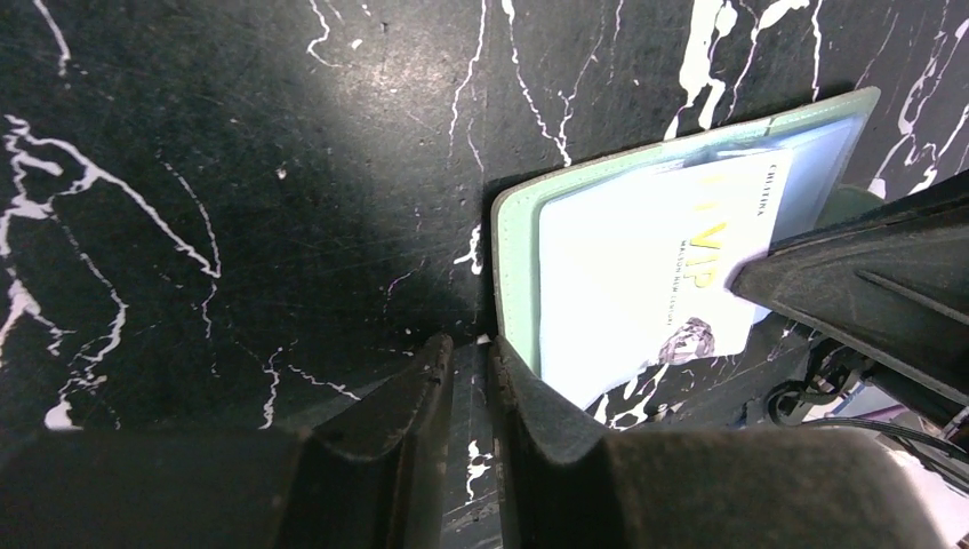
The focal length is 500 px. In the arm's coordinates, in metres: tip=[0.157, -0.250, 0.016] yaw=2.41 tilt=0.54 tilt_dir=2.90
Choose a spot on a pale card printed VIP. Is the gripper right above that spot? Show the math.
Pale card printed VIP: at (646, 280)
Where the gripper would land: (463, 332)
Error right in the picture ≈ 0.062 m
Error up in the picture ≈ 0.006 m
Picture right, in the arm's axes = (cos(yaw), sin(yaw)) = (cos(2.41), sin(2.41)) = (-0.744, 0.668)
Picture up, in the arm's axes = (-sin(yaw), cos(yaw)) = (-0.668, -0.744)
Move = error right · picture right + error up · picture up = 0.062 · (-0.744, 0.668) + 0.006 · (-0.668, -0.744) = (-0.050, 0.037) m
Goal = tip + move = (0.157, -0.250) + (-0.050, 0.037) = (0.107, -0.213) m
Distance to move = √((-0.050)² + 0.037²) = 0.062 m
Lined up (within 0.02 m)? 0.062 ≥ 0.02, so no
